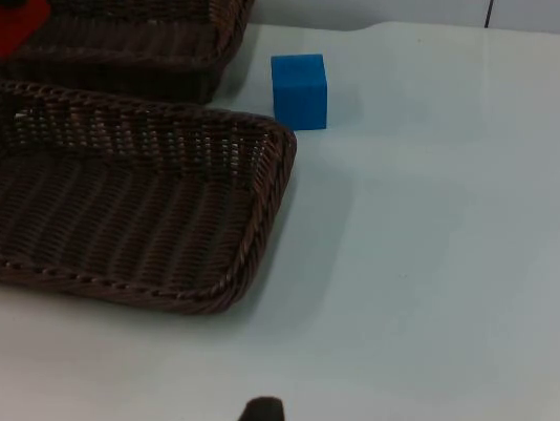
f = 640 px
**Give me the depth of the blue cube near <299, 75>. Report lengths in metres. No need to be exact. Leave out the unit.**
0.58

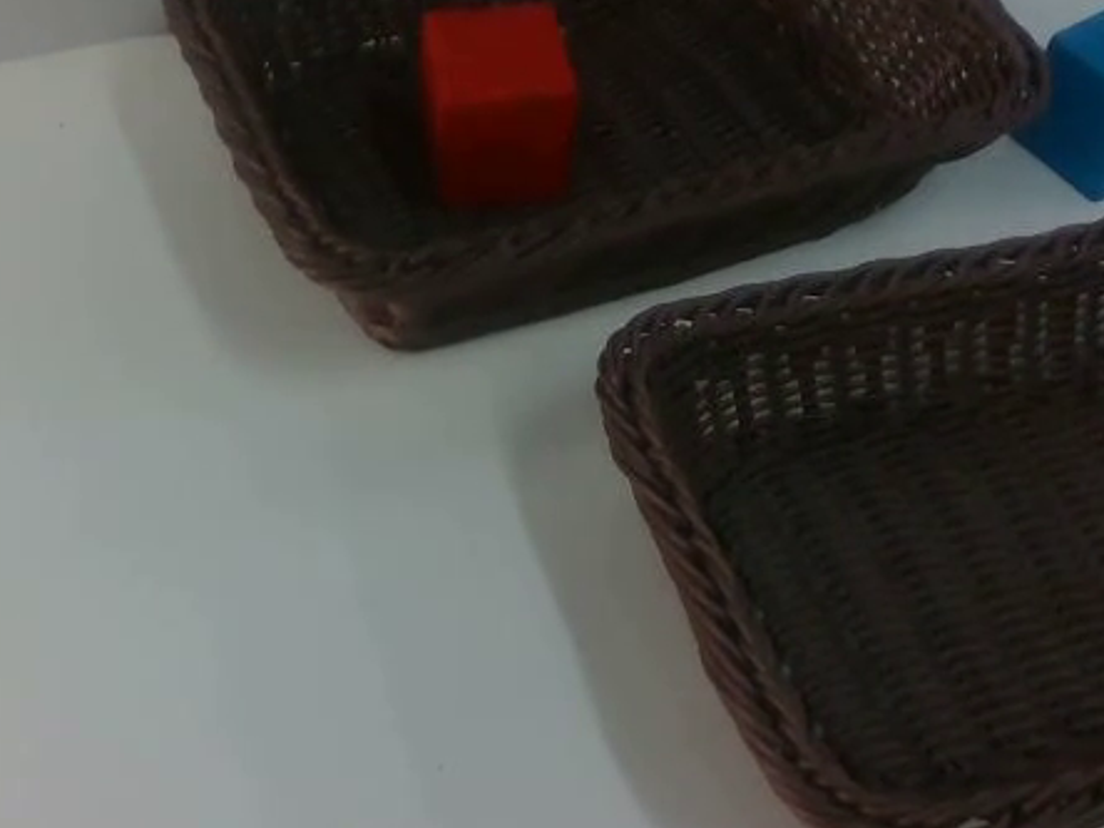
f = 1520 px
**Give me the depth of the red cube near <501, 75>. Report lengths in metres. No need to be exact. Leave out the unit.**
0.54

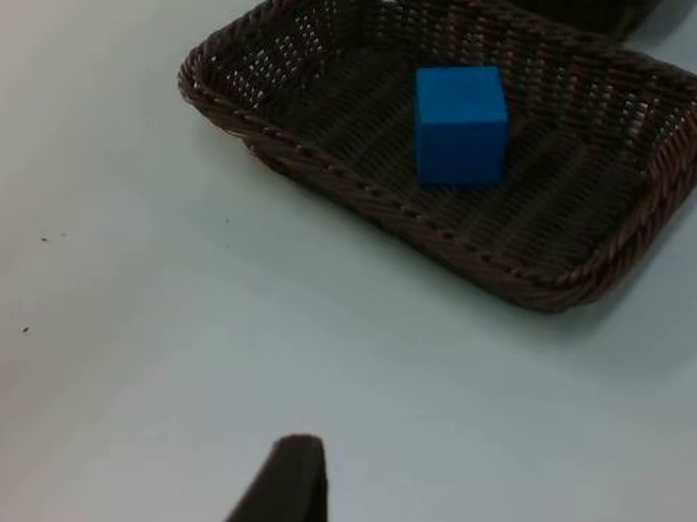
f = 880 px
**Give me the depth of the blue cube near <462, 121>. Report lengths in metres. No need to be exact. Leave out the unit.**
0.49

